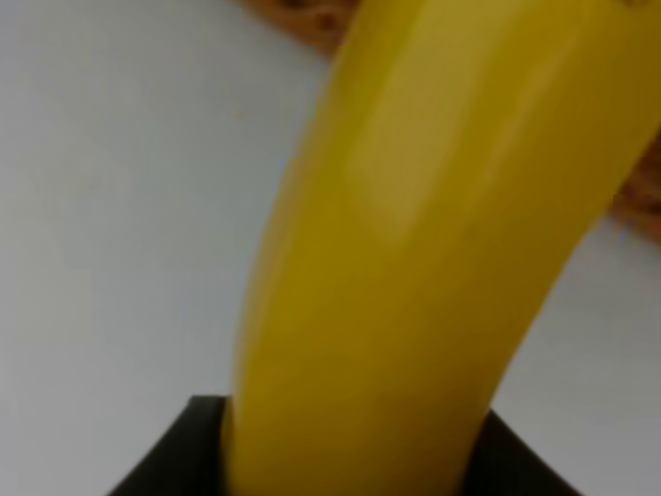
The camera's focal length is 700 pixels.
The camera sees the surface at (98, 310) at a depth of 266 mm.
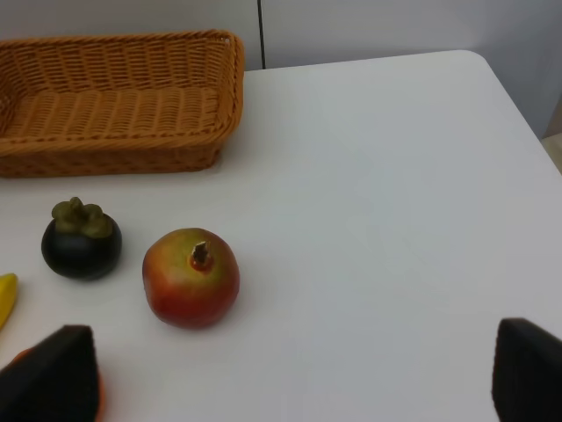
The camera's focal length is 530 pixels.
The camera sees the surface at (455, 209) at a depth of 488 mm.
